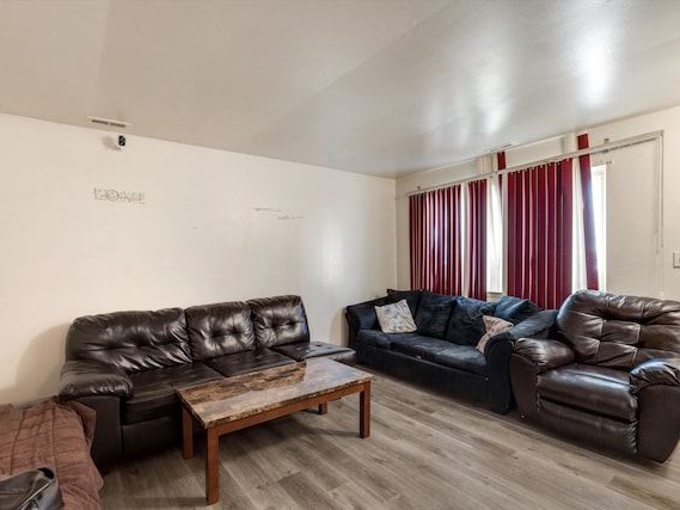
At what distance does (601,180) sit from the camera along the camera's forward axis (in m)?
3.11

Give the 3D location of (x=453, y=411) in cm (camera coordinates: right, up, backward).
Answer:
(98, -135, -301)

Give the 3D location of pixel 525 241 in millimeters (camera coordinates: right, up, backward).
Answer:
(1921, 136, -3584)

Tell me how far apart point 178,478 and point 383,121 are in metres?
2.92

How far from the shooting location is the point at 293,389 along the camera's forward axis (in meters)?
2.37

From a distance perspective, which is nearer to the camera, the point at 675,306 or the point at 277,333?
the point at 675,306

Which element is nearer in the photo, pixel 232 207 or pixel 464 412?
pixel 464 412

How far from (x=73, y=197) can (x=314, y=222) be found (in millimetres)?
2344

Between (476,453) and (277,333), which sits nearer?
(476,453)

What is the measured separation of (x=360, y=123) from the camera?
3.02 meters

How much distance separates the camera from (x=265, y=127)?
310 cm

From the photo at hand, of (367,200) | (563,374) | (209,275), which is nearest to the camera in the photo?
(563,374)

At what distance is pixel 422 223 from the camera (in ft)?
15.7

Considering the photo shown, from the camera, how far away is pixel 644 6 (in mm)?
1542

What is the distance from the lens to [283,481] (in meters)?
2.13

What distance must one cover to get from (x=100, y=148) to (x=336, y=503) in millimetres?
3264

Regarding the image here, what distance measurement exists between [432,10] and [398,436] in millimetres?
2658

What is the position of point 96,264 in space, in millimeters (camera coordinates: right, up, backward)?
(-2066, -81, -3125)

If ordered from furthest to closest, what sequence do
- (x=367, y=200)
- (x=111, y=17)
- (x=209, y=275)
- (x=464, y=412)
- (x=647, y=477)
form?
(x=367, y=200), (x=209, y=275), (x=464, y=412), (x=647, y=477), (x=111, y=17)

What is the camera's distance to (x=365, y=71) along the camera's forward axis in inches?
84.1

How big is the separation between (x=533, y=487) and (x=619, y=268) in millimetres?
2051

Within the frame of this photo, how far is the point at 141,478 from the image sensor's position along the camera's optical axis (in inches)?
87.2

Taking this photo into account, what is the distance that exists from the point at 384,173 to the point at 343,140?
1552 millimetres
